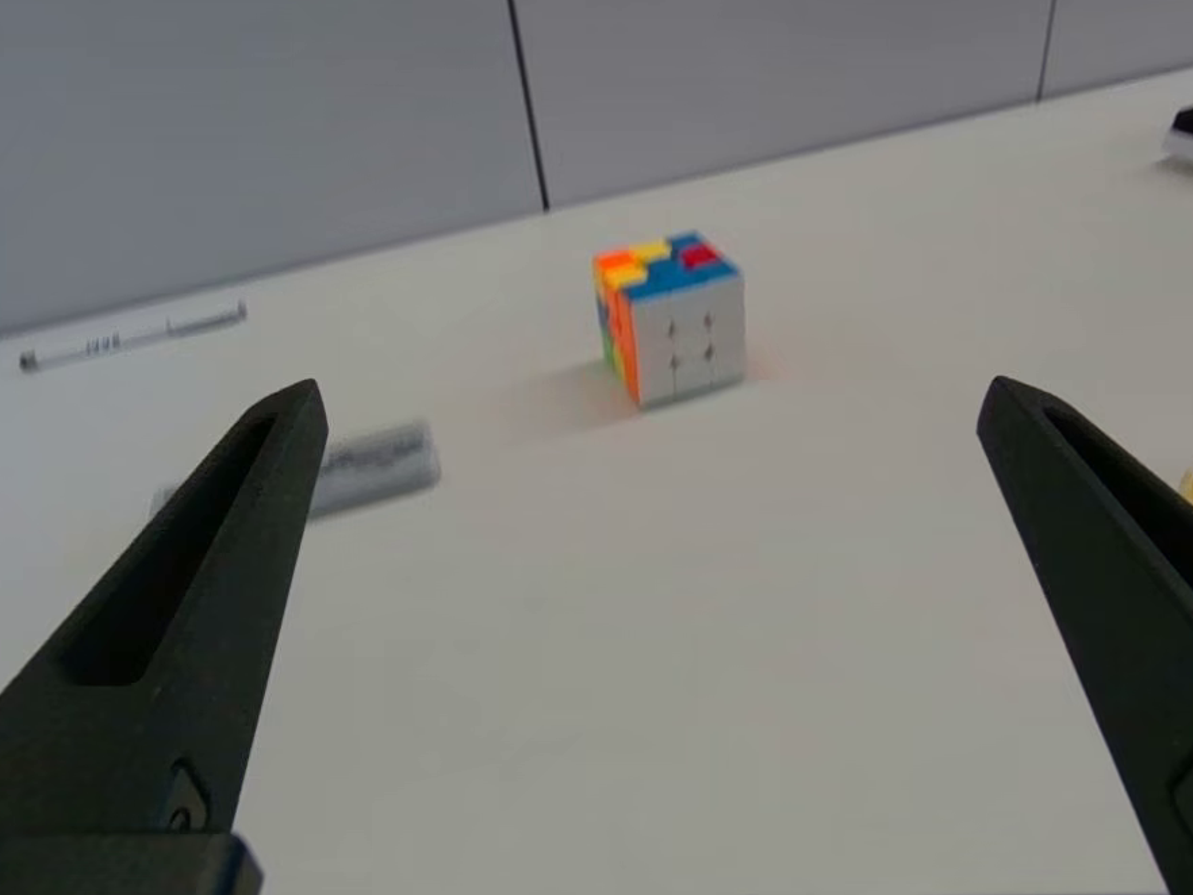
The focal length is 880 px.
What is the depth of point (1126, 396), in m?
0.368
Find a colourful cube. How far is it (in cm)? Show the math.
Location: (667, 280)
Edges: (656, 241), (690, 393)
Size in the image = √((690 - 656)² + (393 - 241)²) = 156 px
Physical size ≈ 7.6 cm
Distance from the camera = focal length × physical size / size in the image = 880 × 7.6 / 156 = 42.9 cm
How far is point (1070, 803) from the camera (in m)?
0.229
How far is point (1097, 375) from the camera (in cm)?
38.3
